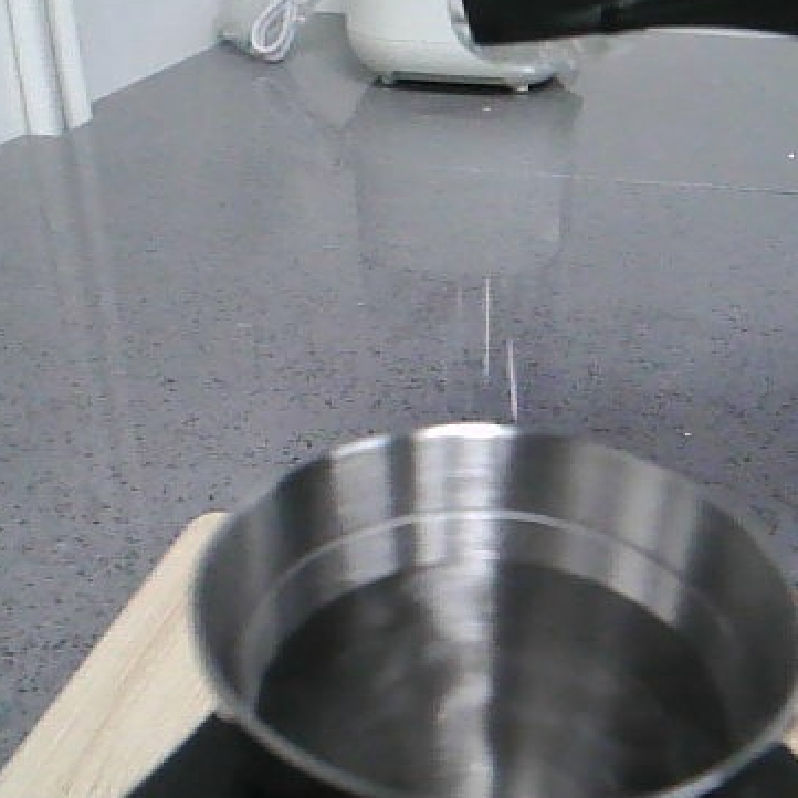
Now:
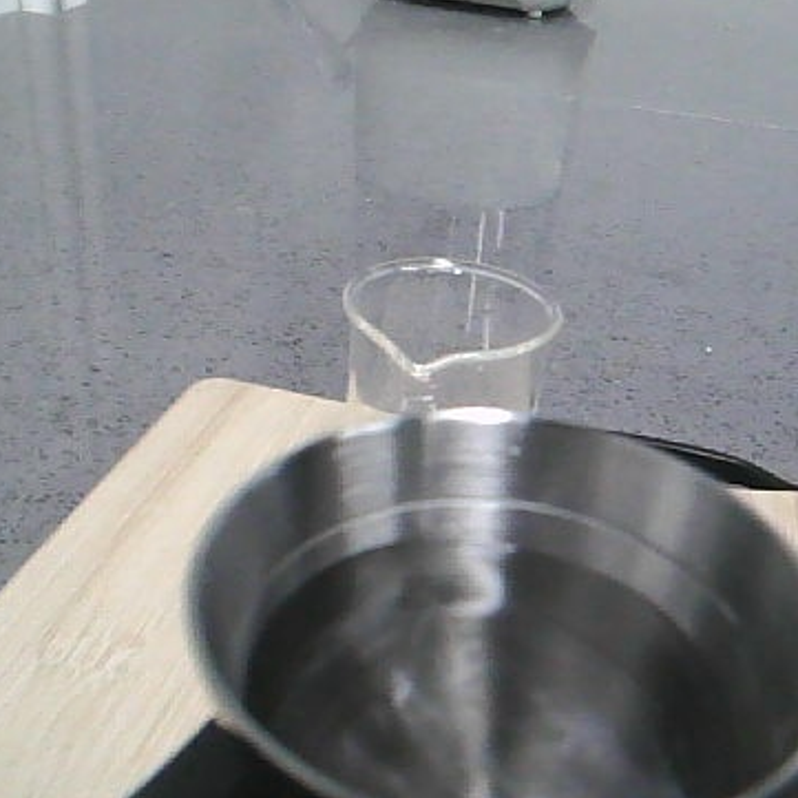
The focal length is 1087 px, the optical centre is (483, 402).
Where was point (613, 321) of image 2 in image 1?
[595, 412]
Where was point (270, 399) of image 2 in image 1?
hidden
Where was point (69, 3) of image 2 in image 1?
[74, 121]
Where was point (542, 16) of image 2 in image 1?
[529, 90]
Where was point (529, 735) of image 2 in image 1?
moved
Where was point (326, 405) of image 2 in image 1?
hidden
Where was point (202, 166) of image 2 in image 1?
[203, 283]
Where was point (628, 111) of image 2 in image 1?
[612, 184]
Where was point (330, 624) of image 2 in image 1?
moved
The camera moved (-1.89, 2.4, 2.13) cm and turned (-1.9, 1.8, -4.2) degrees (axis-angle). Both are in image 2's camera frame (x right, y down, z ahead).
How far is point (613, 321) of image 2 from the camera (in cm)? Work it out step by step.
Match in image 1: (595, 412)
Lens distortion: small
With the camera's turn undone = (595, 412) rotated by (1.9, -1.8, 4.2) degrees = (561, 383)
Disparity in y = 383 - 321 = 62 px
Pixels from centre = 383 - 402 = -19 px
Depth = (focal length * move down - pixels from centre * move ahead) / disparity = (1087 * 2.4 - (-19) * 2.13) / 62 = (2608.8 - (-40.47)) / 62 = 2649.27 / 62 = 42.7 cm
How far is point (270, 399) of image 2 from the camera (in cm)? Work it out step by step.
Match in image 1: hidden, so can't triangulate
Depth ≈ 31.8 cm
